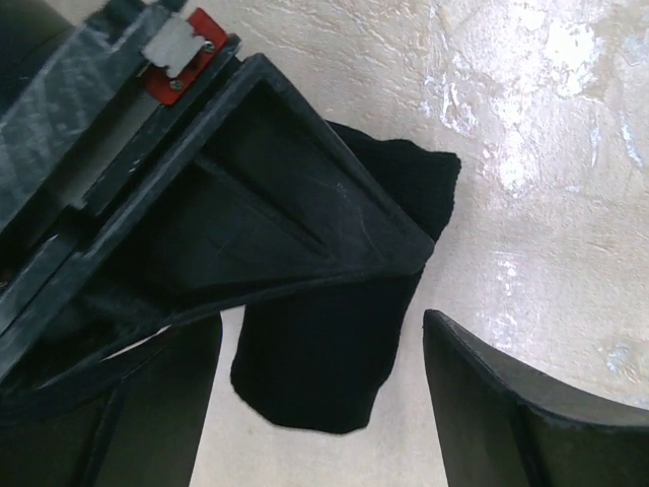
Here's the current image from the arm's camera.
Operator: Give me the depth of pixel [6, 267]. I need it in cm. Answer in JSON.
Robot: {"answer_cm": 8.7}
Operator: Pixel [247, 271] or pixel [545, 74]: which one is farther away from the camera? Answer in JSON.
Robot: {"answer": "pixel [545, 74]"}
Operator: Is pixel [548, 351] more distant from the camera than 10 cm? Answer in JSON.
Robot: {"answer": true}
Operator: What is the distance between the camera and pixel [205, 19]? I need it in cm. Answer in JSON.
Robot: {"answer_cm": 8.1}
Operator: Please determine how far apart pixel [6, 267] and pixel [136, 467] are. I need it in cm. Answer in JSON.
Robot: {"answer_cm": 4.7}
